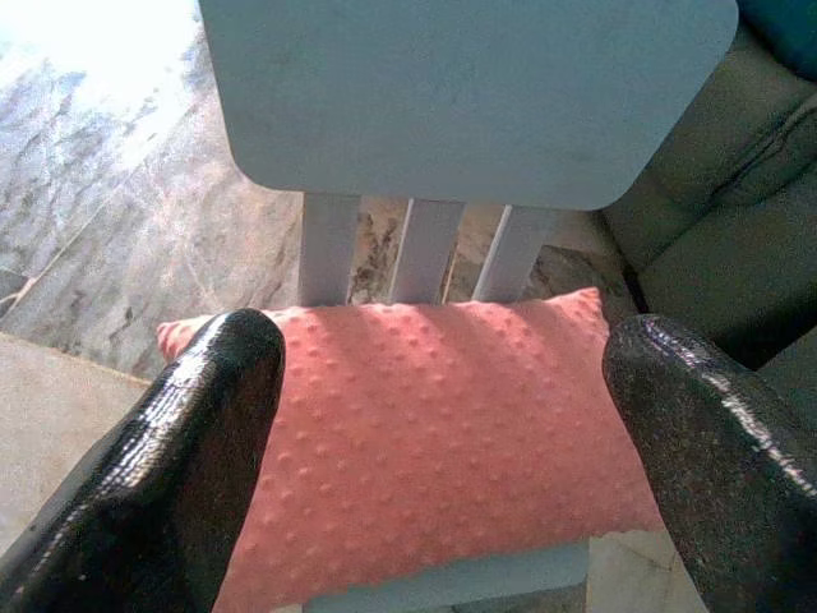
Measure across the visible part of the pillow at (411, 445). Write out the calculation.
Actual size: about 21.0 cm
Edges: (381, 306), (437, 563)
Size in the image = sqrt((437 - 381)^2 + (563 - 306)^2) = 263 px
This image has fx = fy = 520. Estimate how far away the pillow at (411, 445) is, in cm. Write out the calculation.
Depth = focal length * actual size / size in the image = 520 * 21.0 / 263 = 41.5 cm
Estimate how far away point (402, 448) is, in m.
0.380
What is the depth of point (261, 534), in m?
0.348
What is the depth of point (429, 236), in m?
0.450
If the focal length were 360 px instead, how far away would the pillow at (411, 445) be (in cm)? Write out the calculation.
Depth = focal length * actual size / size in the image = 360 * 21.0 / 263 = 28.7 cm
